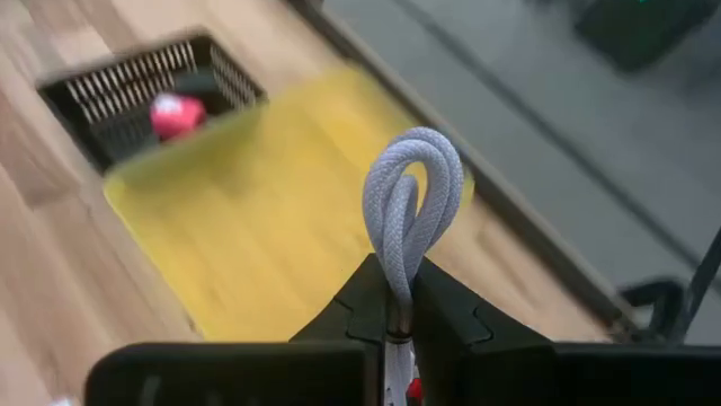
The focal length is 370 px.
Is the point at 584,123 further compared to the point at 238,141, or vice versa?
the point at 584,123

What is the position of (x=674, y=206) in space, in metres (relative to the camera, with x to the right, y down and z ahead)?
(1.554, 0.013, 1.797)

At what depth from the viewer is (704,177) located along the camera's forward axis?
77.35 inches

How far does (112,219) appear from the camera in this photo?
1.029ft

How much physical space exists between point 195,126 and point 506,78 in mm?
1989

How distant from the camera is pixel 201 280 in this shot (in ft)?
1.01

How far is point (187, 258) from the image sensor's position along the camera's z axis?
31.3 centimetres

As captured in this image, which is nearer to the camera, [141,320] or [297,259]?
[141,320]

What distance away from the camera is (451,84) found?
1853 millimetres

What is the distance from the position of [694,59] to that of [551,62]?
1.29 m

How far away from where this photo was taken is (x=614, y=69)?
2.26 metres

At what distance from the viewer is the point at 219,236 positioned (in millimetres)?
329

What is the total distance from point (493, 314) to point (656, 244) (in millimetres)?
2060

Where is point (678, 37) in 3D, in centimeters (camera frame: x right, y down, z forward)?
(176.4, -92.6, 201.5)

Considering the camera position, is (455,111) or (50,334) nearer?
(50,334)

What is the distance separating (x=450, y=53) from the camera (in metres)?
1.98

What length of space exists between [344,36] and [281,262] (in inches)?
11.97
